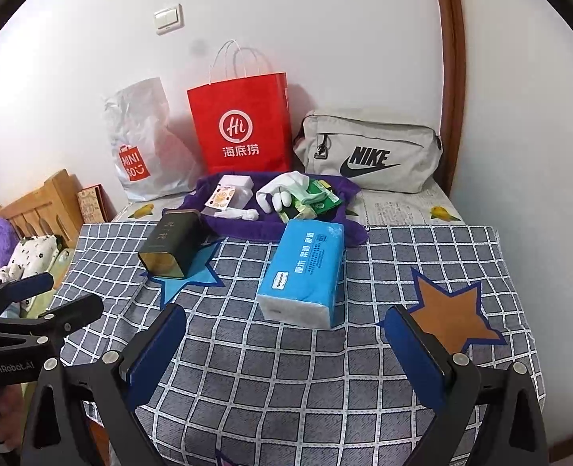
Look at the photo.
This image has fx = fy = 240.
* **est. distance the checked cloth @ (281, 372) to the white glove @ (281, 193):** 32 cm
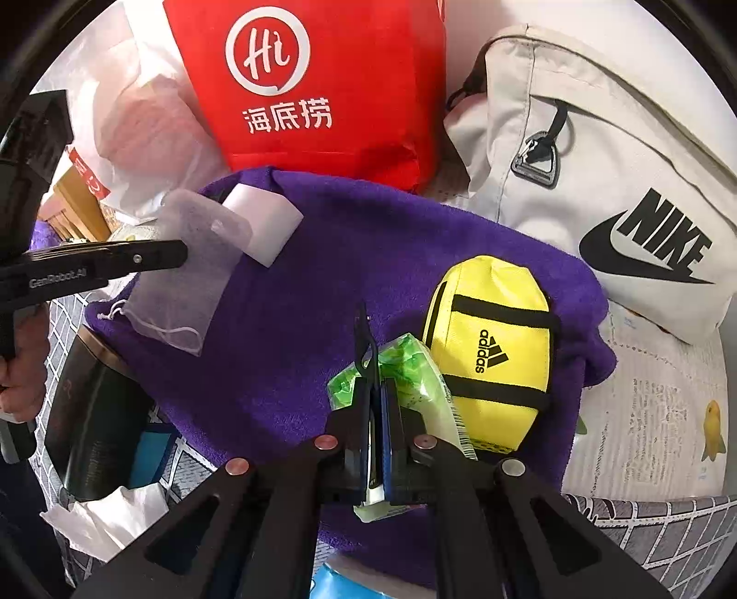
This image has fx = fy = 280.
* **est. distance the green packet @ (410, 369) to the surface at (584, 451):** 13 cm
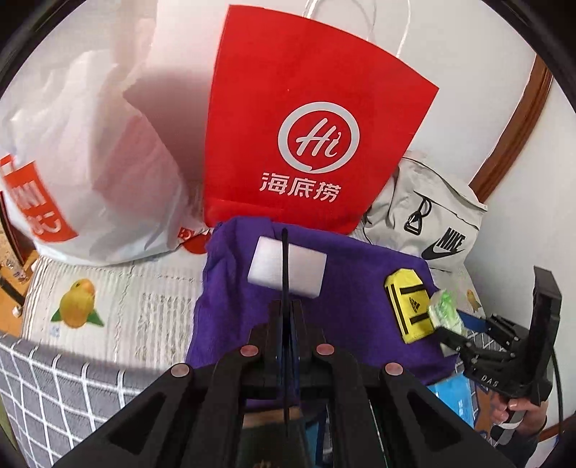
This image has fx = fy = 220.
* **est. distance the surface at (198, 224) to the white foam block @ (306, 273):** 16 cm
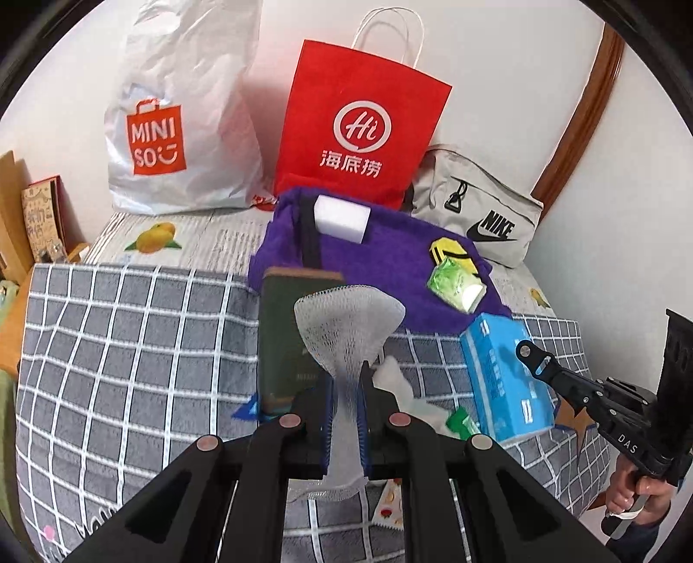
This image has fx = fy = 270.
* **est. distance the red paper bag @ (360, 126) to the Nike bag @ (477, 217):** 27 cm
